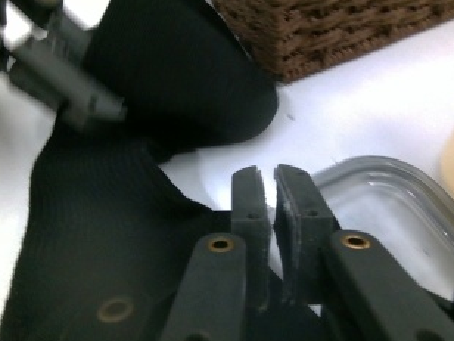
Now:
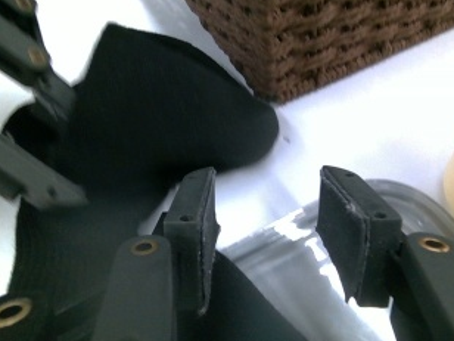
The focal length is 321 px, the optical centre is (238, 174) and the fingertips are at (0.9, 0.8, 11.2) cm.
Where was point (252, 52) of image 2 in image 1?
[260, 30]
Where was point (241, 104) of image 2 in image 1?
[246, 76]
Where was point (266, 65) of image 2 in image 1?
[273, 43]
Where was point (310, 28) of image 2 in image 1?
[317, 7]
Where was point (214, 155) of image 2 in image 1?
[216, 123]
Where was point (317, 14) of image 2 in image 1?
out of view
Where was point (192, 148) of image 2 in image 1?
[199, 108]
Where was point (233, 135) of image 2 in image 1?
[237, 109]
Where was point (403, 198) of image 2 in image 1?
[401, 174]
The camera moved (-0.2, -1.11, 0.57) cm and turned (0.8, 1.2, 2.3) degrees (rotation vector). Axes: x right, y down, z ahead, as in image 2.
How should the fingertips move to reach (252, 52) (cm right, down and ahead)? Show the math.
Match in image 1: (260, 30)
Lens distortion: small
Without the rotation = (260, 30) rotated by (-0.8, -1.2, -2.3) degrees = (247, 35)
Disparity in y = 35 - 52 = -17 px
Pixels from centre = 35 - 174 = -139 px
Depth = (focal length * move down - pixels from centre * move ahead) / disparity = (321 * (-1.11) - (-139) * 0.57) / (-17) = (-356.31 - (-79.23)) / (-17) = -277.08 / (-17) = 16.3 cm
Right of the camera = (x - centre x) * depth / focal length = (252 - 238) * 16.3 / 321 = 0.7 cm
Down from the camera = (y - centre y) * depth / focal length = (52 - 174) * 16.3 / 321 = -6.2 cm
Offset = (right, down, depth) - fingertips = (0.7, -6.2, 16.3) - (0.9, 0.8, 11.2) = (-0.2, -7.0, 5.1) cm
Would closing now pinch that exact spot? no
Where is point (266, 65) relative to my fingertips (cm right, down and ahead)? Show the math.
Match in image 1: (273, 43)
Lens distortion: small
Without the rotation = (273, 43) rotated by (-0.8, -1.2, -2.3) degrees = (261, 47)
Disparity in y = 47 - 65 = -18 px
Pixels from centre = 47 - 174 = -127 px
Depth = (focal length * move down - pixels from centre * move ahead) / disparity = (321 * (-1.11) - (-127) * 0.57) / (-18) = (-356.31 - (-72.39)) / (-18) = -283.92 / (-18) = 15.8 cm
Right of the camera = (x - centre x) * depth / focal length = (266 - 238) * 15.8 / 321 = 1.4 cm
Down from the camera = (y - centre y) * depth / focal length = (65 - 174) * 15.8 / 321 = -5.4 cm
Offset = (right, down, depth) - fingertips = (1.4, -5.4, 15.8) - (0.9, 0.8, 11.2) = (0.5, -6.2, 4.6) cm
Would closing now pinch that exact spot? no
